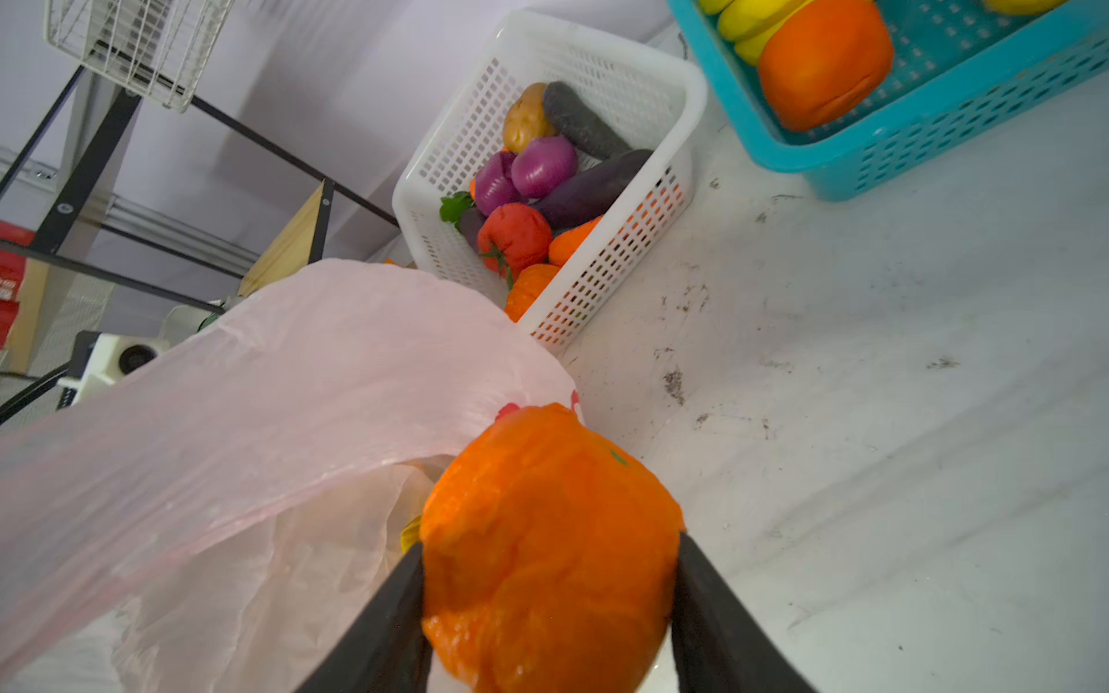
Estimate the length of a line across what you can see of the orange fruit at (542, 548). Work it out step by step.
Actual span ≈ 5.5 cm
Opposite edges: (423, 548), (677, 548)
Span in pixels = 677 - 423 = 254 px
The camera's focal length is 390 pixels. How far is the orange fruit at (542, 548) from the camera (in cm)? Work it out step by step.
Depth = focal length * actual span / span in pixels = 390 * 5.5 / 254 = 8.4 cm
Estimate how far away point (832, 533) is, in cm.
22.6
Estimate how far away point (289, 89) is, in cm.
52.0
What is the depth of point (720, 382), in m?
0.290
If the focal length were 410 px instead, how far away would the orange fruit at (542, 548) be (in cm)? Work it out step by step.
Depth = focal length * actual span / span in pixels = 410 * 5.5 / 254 = 8.9 cm
